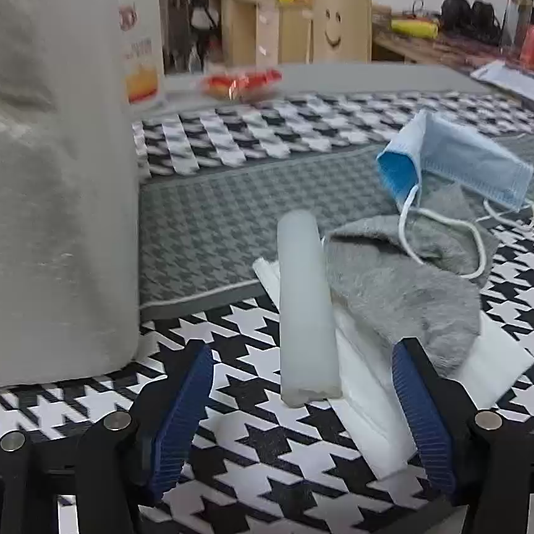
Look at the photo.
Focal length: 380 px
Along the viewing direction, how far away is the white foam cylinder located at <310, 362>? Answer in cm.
It's roughly 14.0 centimeters from the lens.
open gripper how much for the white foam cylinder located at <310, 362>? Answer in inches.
About 0.9 inches.
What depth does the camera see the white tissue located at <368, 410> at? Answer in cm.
The white tissue located at <368, 410> sits about 13.5 centimeters away.
